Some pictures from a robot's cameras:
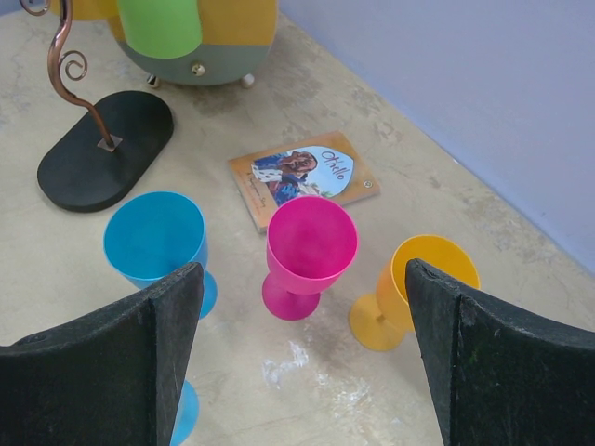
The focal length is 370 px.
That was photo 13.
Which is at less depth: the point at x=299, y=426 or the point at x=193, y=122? That would be the point at x=299, y=426.
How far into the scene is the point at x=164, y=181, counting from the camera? Maybe 52.0 cm.
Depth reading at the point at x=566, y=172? About 52.3 cm.
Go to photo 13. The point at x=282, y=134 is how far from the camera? Somewhere near 59.3 cm.
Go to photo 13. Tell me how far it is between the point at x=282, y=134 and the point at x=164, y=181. Just about 19.8 cm.
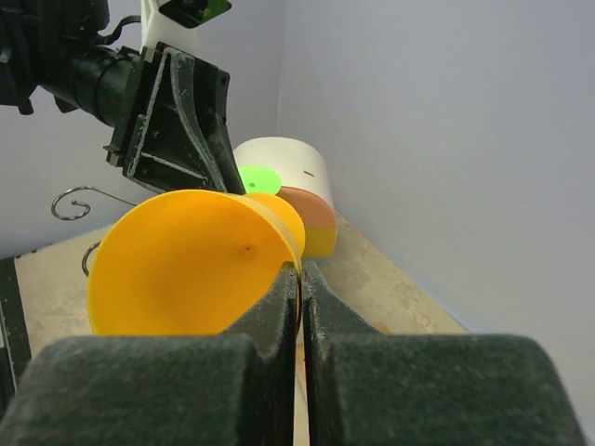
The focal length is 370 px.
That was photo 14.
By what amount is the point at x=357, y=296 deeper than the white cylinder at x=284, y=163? by 11.5 cm
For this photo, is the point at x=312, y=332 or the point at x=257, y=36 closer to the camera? I'd say the point at x=312, y=332.
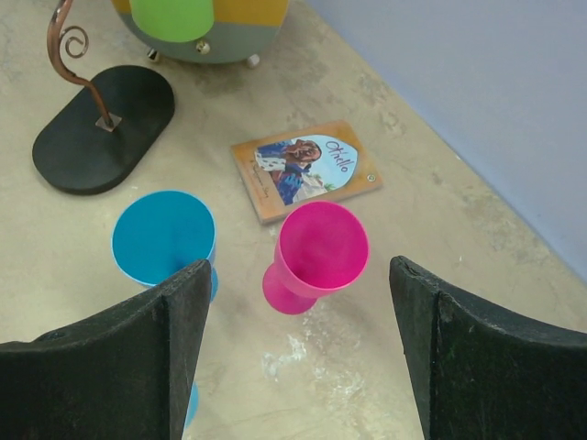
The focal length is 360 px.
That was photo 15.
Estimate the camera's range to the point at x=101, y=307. The depth is 41.3 cm.
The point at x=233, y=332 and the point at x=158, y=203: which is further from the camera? The point at x=233, y=332 is further away.
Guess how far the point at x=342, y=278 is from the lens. I'd estimate 35.0 cm.
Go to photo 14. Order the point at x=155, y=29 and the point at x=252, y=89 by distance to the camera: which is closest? Closer: the point at x=155, y=29
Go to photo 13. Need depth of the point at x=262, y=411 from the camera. Looks like 40.2 cm.
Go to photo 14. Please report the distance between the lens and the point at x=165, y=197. It's 14.1 cm away.
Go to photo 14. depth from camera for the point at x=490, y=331 Somewhere near 69.7 cm.
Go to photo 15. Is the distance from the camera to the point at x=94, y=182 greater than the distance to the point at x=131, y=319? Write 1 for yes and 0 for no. 1
